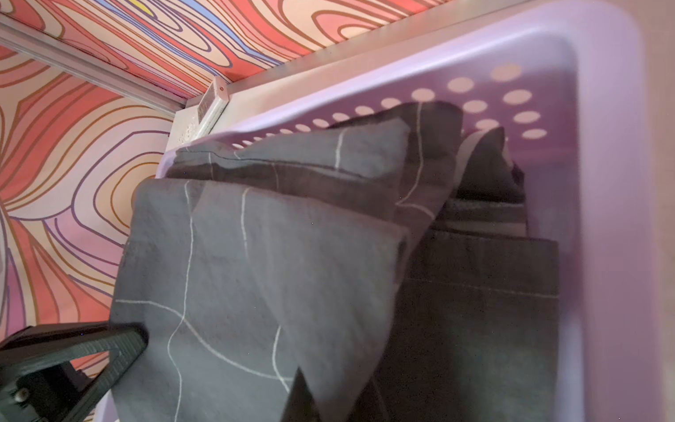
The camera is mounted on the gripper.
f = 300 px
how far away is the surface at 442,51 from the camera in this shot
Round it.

0.10 meters

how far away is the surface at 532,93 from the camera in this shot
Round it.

0.10 meters

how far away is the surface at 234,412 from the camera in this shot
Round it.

0.15 meters

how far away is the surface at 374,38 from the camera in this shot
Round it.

0.27 meters

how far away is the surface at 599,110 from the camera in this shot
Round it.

0.07 meters

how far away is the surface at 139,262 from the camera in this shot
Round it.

0.20 meters

